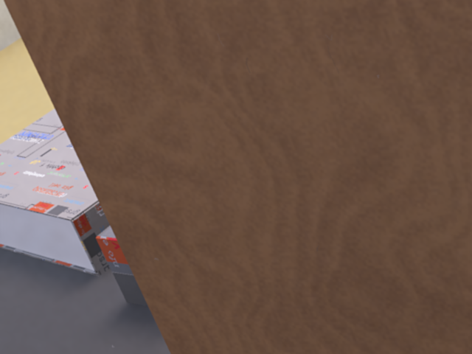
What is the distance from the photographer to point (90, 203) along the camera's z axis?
0.70 m

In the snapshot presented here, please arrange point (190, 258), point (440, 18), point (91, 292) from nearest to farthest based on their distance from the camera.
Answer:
point (440, 18) → point (190, 258) → point (91, 292)

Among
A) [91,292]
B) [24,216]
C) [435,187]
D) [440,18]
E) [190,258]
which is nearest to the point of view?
[440,18]

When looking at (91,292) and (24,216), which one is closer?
(91,292)

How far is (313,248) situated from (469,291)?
4.4cm

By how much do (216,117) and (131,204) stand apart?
0.155 ft

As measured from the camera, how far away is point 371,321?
1.238ft

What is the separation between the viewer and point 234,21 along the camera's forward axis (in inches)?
13.52

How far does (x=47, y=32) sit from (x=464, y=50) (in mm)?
119

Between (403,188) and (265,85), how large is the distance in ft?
0.14

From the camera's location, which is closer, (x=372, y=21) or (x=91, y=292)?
(x=372, y=21)

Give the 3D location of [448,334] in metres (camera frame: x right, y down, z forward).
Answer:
(0.057, 0.042, 0.367)

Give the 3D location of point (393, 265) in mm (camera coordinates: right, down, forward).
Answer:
(41, 23, 363)

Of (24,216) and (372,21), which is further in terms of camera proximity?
(24,216)

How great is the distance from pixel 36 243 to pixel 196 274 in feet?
1.20

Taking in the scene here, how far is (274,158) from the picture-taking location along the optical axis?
0.36 meters

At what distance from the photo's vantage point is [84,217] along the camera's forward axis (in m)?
0.70

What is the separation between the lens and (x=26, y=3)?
1.221ft

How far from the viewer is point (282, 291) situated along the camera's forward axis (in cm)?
38.7

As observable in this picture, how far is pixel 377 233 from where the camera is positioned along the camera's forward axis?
360 millimetres

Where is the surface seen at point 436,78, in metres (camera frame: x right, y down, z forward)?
(0.047, -0.023, 0.325)

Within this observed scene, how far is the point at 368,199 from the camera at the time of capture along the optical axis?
1.164 ft

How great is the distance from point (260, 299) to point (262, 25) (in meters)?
0.09
